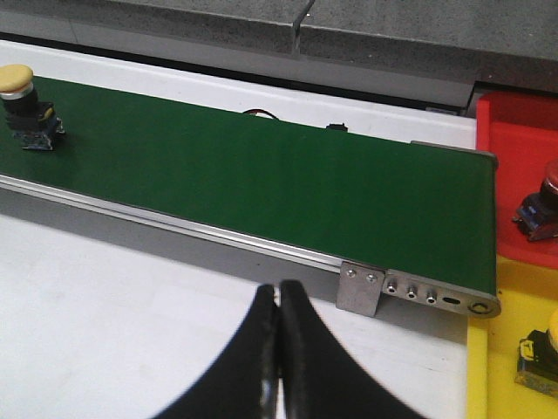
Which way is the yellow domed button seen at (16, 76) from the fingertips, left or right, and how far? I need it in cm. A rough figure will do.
23 centimetres to the left
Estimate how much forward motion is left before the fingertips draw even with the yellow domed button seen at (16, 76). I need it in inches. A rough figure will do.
around 12 inches
